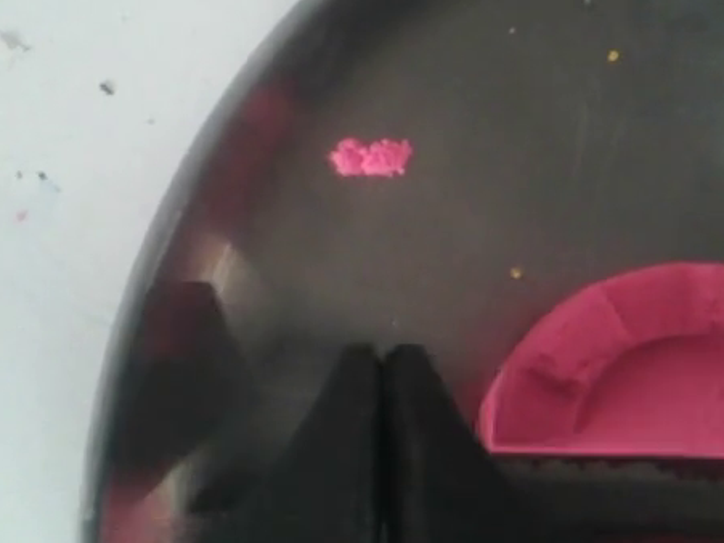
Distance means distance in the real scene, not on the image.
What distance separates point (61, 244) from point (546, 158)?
90 mm

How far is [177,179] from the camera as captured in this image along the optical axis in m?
0.143

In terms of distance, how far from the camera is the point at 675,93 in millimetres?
147

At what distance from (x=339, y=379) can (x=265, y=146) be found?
54 millimetres

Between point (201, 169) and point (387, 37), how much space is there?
1.66 inches

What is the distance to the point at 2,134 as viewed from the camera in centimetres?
14.5

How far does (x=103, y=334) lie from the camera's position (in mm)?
143

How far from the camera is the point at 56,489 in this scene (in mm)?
142

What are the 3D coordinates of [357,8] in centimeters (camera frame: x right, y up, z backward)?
(-0.1, 4.9, -14.3)

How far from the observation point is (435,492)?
8.0cm

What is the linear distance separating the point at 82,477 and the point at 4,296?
0.035 metres

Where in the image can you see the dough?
[697, 363]

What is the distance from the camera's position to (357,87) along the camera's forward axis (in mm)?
143

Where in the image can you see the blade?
[697,494]

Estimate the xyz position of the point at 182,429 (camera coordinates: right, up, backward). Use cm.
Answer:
(-3.0, -2.6, -13.5)

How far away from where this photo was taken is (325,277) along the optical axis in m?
0.140
